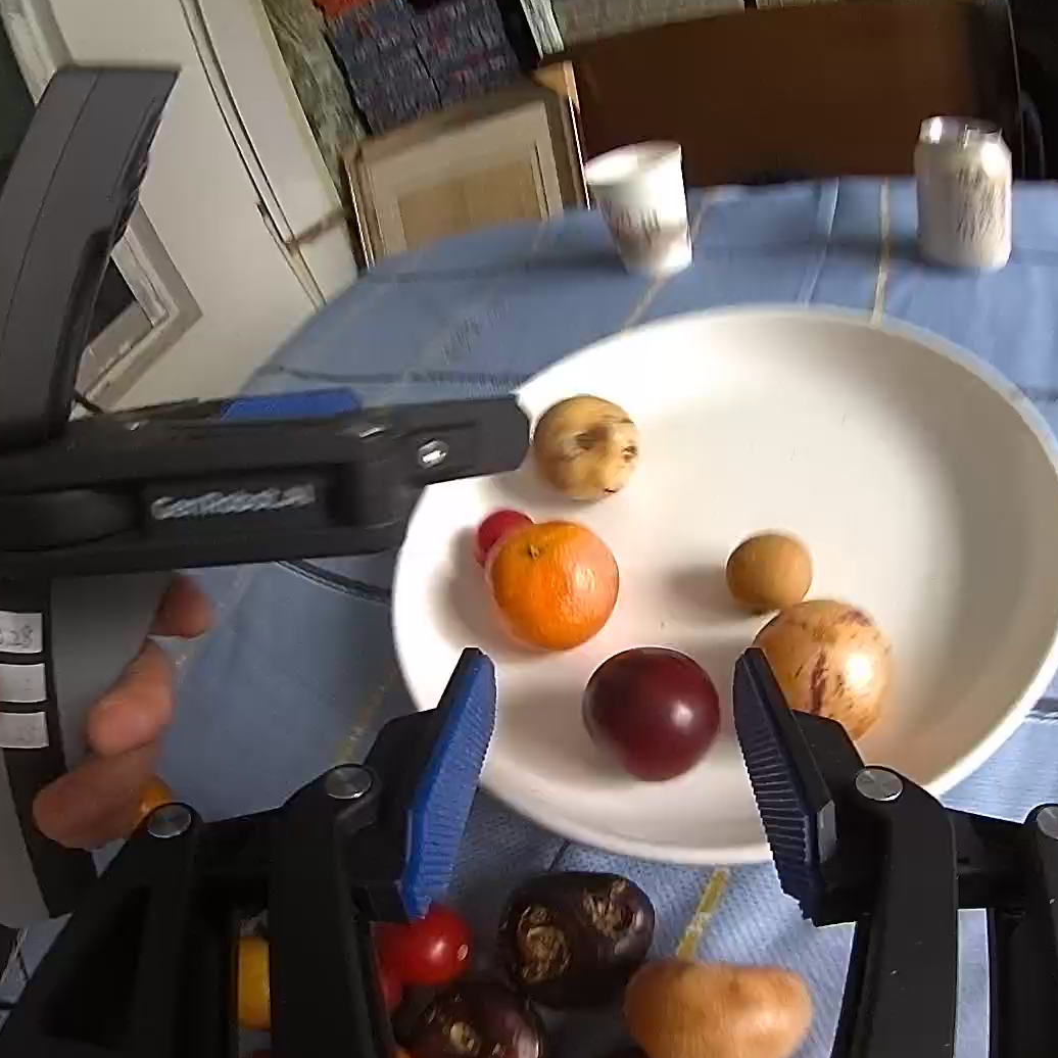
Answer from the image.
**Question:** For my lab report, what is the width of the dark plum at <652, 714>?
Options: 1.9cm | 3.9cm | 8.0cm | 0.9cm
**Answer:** 3.9cm

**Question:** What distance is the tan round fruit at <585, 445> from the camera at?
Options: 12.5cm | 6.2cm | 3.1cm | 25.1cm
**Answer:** 25.1cm

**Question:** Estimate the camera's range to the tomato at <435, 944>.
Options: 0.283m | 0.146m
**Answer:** 0.146m

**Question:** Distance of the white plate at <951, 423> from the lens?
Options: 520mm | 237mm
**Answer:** 237mm

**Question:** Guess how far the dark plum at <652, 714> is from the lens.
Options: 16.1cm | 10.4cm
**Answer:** 16.1cm

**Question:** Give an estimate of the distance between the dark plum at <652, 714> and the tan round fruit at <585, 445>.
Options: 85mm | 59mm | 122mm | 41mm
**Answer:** 122mm

